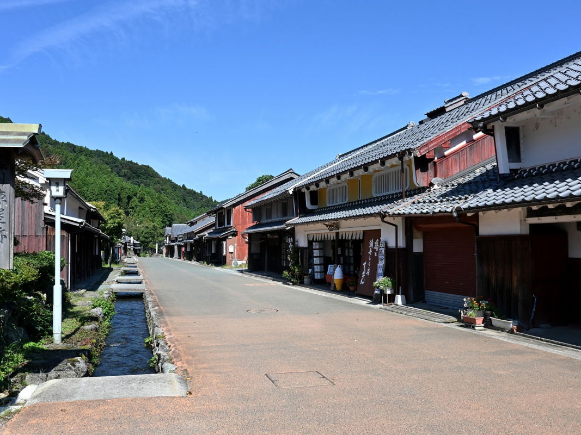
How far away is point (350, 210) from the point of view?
61.1 feet

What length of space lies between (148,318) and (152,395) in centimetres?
848

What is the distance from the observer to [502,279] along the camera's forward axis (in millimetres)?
10585

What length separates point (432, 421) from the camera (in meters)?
5.13

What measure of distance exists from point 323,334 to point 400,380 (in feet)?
12.6

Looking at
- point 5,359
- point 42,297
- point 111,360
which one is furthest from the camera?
point 42,297

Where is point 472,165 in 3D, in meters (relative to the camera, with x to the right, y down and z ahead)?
(5.84, -1.68, 14.72)

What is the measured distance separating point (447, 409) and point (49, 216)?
16.5 m

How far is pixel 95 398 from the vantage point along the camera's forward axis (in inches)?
227

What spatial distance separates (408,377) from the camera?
686 cm

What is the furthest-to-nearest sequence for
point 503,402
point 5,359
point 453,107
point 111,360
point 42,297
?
point 453,107 → point 42,297 → point 111,360 → point 5,359 → point 503,402

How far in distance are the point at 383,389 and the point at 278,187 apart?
33.5 metres

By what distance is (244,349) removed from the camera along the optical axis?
8889 millimetres

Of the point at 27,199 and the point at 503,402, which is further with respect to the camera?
the point at 27,199

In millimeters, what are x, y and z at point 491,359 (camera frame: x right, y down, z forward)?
(3456, 2448, 7907)

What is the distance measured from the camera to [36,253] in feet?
50.2

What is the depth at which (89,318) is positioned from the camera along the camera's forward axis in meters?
12.7

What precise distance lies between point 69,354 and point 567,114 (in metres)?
11.2

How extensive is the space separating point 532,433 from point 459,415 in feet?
2.51

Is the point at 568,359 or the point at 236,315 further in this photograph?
the point at 236,315

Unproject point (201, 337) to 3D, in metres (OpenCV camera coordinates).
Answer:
(-1.95, 2.64, 10.11)

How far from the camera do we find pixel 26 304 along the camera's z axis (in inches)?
406
